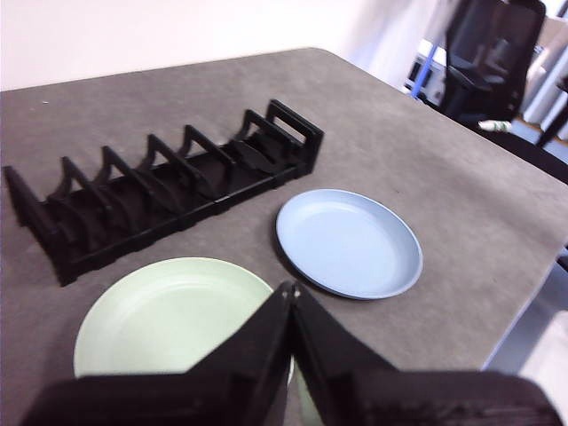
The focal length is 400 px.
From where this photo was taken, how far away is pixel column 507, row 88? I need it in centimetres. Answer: It's 187.7 centimetres away.
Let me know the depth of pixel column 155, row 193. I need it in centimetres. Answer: It's 51.8 centimetres away.
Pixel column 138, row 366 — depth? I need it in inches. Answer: I'd say 14.8 inches.
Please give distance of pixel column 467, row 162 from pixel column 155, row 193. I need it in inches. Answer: Roughly 24.3 inches.
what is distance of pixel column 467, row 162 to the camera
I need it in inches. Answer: Looks like 32.4 inches.
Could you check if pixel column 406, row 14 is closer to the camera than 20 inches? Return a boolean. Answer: false
